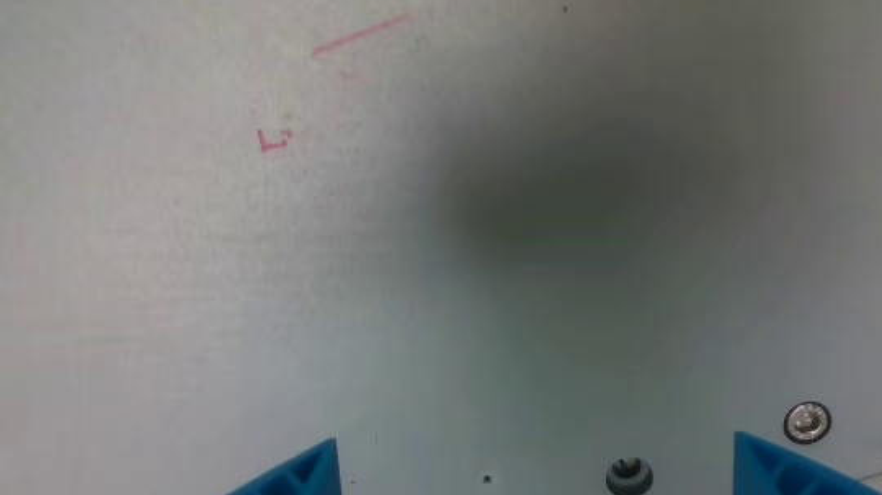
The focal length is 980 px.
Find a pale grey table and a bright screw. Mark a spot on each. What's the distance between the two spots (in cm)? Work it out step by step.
Pale grey table: pixel (196, 348), depth ≈ 34.9 cm
Bright screw: pixel (809, 422), depth ≈ 36.0 cm
Gap across the image ≈ 22.0 cm
Depth gap = 36.0 - 34.9 = 1.1 cm
Distance = √(gap across the image² + depth gap²) = √(22.0² + 1.1²) = 22.0 cm
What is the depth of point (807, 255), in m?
0.34
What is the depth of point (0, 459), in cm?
36.7
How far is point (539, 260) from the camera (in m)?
0.34
